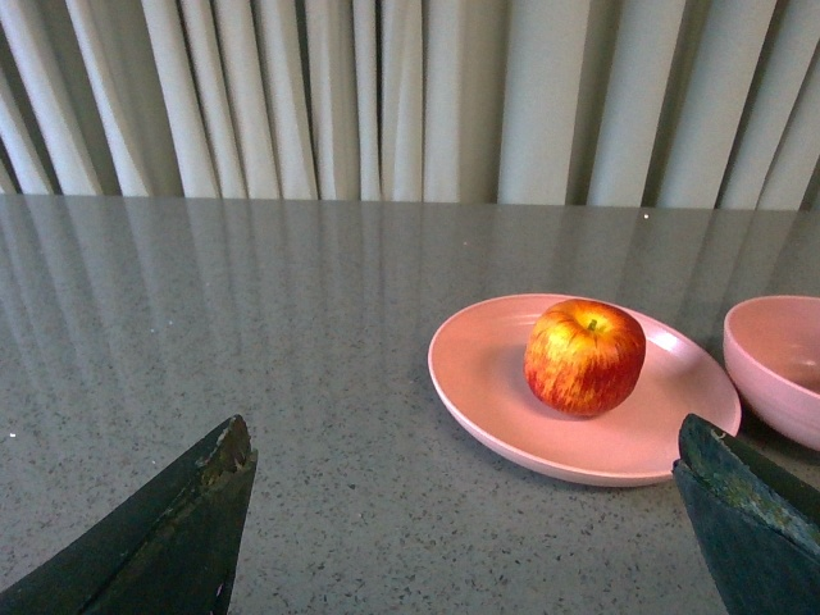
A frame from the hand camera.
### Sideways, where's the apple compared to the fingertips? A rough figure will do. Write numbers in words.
right by nine centimetres

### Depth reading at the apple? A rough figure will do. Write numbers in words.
twenty-nine centimetres

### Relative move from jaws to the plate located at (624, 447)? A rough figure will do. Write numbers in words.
right by twelve centimetres, then down by fifteen centimetres, then forward by fifteen centimetres

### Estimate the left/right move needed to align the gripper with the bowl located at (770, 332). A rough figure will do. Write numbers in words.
right by twenty-five centimetres

